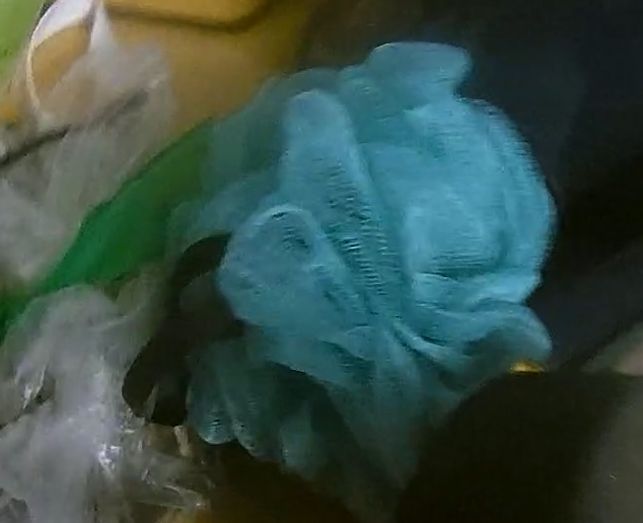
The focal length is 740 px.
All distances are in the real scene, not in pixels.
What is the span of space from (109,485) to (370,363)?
0.071 m

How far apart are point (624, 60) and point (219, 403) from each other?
0.494 ft

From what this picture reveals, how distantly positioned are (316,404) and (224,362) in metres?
0.023

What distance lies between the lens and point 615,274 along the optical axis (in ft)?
0.716

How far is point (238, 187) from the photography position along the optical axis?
168 mm

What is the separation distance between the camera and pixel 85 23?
25.6cm

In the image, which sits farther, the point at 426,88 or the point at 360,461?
the point at 426,88

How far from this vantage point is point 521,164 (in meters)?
0.192

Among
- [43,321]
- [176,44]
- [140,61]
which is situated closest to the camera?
[43,321]

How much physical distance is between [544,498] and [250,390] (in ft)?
0.238

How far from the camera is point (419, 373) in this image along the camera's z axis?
0.163 metres

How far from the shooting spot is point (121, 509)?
171mm

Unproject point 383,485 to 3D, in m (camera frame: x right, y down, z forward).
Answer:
(0.013, 0.051, 0.161)

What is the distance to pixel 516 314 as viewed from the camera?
16.8 centimetres

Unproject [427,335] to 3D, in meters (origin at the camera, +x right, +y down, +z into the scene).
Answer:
(0.024, 0.017, 0.164)

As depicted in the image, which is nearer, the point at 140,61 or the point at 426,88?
the point at 426,88

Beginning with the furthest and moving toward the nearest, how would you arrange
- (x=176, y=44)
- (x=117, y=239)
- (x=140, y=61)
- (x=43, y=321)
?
(x=176, y=44)
(x=140, y=61)
(x=117, y=239)
(x=43, y=321)

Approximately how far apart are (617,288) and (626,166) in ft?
0.128

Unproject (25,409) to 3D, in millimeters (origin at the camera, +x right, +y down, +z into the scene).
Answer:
(-69, 30, 156)

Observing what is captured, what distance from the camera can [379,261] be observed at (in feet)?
0.531

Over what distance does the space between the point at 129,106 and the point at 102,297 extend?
0.084 m

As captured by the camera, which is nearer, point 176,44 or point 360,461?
point 360,461

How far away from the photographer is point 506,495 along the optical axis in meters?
0.132
